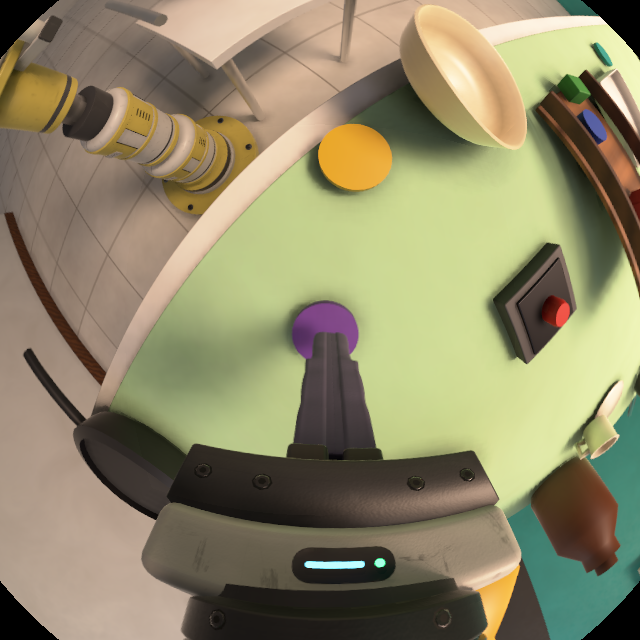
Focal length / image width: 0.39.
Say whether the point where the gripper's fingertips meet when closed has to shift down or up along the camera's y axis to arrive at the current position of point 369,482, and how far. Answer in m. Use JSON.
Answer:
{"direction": "down", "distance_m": 0.023}

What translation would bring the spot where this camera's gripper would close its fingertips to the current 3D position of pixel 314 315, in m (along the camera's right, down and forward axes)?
(-0.011, -0.020, 0.026)

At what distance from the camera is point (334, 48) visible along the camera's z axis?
0.591 metres

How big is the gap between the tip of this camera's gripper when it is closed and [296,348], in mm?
46

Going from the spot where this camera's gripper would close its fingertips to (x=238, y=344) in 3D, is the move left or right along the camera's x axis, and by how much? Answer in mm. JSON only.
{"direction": "left", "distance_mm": 82}

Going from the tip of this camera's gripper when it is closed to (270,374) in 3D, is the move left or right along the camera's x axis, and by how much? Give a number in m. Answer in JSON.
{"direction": "left", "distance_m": 0.054}

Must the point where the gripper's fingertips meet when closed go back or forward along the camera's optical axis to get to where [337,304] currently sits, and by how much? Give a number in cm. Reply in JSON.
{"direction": "forward", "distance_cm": 2.6}

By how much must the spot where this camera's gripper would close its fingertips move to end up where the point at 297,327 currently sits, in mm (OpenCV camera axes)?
(-25, -10, 30)

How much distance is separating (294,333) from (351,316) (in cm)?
4.7

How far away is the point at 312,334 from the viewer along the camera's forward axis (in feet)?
0.654

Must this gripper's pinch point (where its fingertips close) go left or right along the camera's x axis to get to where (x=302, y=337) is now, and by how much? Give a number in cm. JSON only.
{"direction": "left", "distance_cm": 2.1}

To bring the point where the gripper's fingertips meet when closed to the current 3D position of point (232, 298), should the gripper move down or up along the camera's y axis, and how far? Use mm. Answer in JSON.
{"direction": "up", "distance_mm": 35}

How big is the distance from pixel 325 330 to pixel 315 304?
0.023m

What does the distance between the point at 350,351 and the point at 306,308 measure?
0.168 ft

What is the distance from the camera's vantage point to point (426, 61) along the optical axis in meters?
0.076

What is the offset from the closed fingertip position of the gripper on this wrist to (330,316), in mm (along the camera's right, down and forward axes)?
(1, -19, 26)

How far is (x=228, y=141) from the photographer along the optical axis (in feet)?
2.306

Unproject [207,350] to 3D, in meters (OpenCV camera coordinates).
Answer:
(-0.109, 0.030, 0.224)

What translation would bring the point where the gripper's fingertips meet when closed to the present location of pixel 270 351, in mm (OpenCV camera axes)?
(-52, 13, 55)

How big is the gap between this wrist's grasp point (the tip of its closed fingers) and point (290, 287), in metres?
0.063
